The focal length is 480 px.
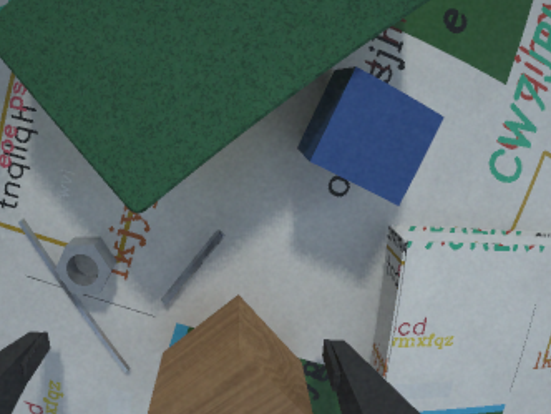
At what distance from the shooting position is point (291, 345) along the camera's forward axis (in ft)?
0.62

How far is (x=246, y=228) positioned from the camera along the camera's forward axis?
0.18 meters

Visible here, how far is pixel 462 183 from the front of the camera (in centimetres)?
17.9

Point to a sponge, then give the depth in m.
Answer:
(206, 15), 0.121 m

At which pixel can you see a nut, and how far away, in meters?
(77,275), 0.171 meters

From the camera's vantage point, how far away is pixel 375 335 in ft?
0.62

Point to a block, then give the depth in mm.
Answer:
(369,133), 140 mm

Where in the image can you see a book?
(503, 391)

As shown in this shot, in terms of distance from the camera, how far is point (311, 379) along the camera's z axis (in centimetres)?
19.5

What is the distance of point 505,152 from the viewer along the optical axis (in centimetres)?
17.7
